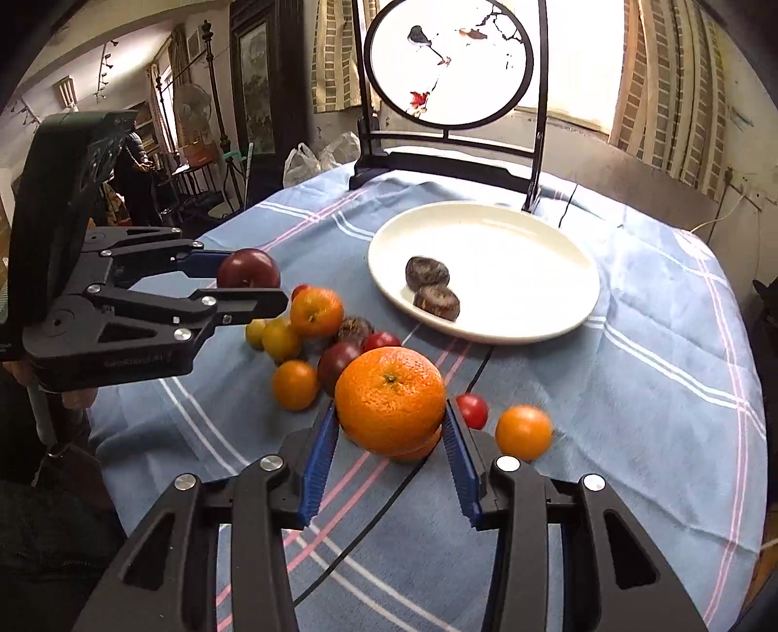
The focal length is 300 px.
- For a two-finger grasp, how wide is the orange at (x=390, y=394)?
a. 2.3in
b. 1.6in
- b. 1.6in
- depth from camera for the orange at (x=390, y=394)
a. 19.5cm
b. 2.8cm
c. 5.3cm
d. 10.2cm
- d. 10.2cm
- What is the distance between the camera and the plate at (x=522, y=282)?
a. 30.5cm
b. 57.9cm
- a. 30.5cm
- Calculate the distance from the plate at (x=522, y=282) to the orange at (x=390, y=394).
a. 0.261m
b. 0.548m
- a. 0.261m
